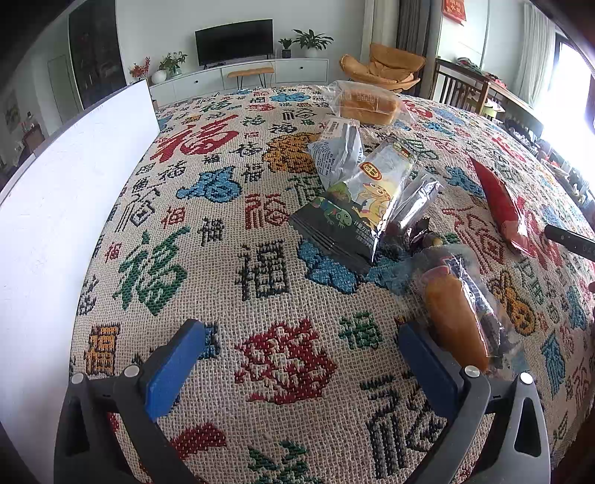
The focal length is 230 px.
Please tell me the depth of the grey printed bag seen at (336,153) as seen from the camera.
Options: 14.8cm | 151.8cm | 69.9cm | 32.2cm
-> 14.8cm
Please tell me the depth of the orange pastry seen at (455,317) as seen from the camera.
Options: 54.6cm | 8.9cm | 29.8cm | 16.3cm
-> 8.9cm
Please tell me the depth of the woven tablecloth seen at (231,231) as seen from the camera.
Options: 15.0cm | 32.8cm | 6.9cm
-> 15.0cm
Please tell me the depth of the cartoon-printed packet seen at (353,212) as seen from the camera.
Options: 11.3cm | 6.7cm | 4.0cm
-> 11.3cm
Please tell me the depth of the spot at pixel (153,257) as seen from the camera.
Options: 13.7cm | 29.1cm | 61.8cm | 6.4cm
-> 13.7cm
